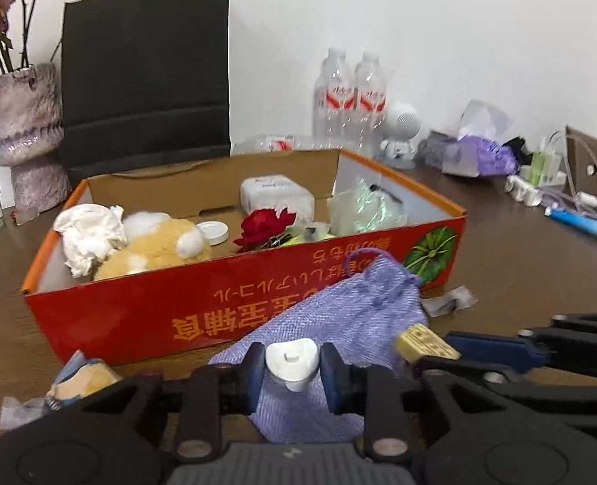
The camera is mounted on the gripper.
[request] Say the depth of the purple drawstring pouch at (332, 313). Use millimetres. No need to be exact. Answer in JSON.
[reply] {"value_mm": 206}
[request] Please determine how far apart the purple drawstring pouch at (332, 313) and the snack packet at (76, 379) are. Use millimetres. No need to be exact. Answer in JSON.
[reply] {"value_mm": 166}
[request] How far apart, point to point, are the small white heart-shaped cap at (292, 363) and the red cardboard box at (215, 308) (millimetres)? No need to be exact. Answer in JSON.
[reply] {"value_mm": 83}
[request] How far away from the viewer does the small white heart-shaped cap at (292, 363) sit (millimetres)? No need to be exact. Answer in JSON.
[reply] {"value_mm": 133}
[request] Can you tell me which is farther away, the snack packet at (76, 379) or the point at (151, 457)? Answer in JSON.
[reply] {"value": "snack packet at (76, 379)"}
